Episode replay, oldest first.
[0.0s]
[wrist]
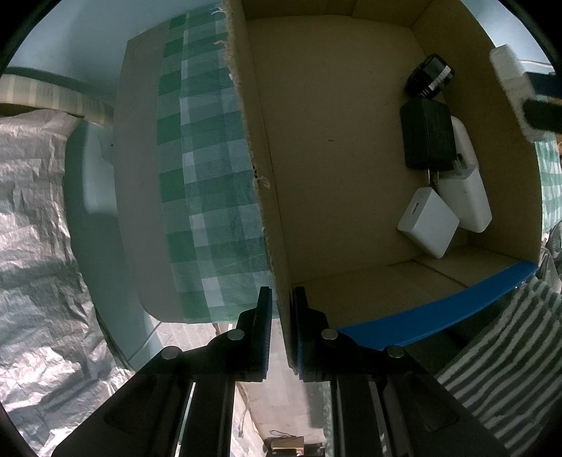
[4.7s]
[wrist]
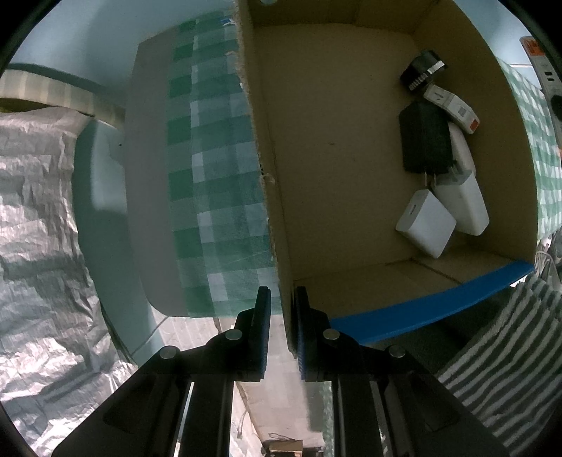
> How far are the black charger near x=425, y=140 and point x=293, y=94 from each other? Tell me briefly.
That's roughly 12.9 centimetres.
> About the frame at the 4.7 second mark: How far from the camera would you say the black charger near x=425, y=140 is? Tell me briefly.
Roughly 14.1 centimetres.
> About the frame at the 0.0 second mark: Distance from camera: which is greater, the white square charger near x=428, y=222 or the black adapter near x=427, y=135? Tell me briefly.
Farther: the white square charger
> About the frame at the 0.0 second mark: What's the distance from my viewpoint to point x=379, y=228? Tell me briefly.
Around 18.2 centimetres.
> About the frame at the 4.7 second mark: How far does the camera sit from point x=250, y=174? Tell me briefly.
19.0 centimetres.
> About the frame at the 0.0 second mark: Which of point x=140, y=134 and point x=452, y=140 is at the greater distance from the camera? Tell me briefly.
Point x=140, y=134 is deeper.
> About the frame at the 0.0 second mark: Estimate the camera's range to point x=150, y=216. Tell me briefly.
That's 18.3 centimetres.
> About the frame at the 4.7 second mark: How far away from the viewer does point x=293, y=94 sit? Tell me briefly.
17.5 centimetres from the camera.
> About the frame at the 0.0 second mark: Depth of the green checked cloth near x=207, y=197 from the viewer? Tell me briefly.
Maybe 18.2 centimetres.
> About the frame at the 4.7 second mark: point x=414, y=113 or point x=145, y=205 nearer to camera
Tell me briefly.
Point x=414, y=113 sits closer.
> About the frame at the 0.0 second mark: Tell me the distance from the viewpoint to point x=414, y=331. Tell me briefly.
Maybe 8.8 centimetres.
